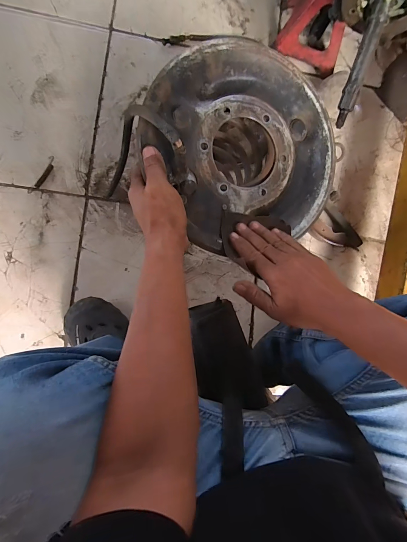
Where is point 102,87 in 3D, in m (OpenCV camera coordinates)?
(-0.229, -0.419, 0.661)

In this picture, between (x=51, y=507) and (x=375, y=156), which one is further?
(x=375, y=156)

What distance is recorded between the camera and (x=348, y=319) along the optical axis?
0.309 m

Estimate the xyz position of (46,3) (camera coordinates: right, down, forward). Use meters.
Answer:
(-0.351, -0.598, 0.648)

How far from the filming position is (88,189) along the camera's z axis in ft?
2.112

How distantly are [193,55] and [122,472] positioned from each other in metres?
0.429

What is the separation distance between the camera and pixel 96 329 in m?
0.581

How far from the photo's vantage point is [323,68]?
0.717 m

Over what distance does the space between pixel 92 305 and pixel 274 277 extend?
0.406 m

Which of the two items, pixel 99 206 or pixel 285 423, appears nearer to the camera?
pixel 285 423

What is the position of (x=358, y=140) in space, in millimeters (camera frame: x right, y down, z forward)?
(402, -339, 752)

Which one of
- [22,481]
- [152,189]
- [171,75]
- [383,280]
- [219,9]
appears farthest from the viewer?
[219,9]

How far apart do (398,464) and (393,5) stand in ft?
2.111

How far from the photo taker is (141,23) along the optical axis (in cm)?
67.7

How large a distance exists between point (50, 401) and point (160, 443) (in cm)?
9.1

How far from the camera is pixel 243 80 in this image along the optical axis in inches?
15.34

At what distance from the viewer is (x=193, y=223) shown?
14.39 inches

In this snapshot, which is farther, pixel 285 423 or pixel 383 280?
pixel 383 280

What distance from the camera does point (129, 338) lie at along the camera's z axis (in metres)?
0.280

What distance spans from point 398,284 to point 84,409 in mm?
596

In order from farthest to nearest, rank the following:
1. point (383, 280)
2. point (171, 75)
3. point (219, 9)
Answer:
point (219, 9) > point (383, 280) > point (171, 75)

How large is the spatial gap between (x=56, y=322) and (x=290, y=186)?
1.774 ft

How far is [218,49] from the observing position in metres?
0.354
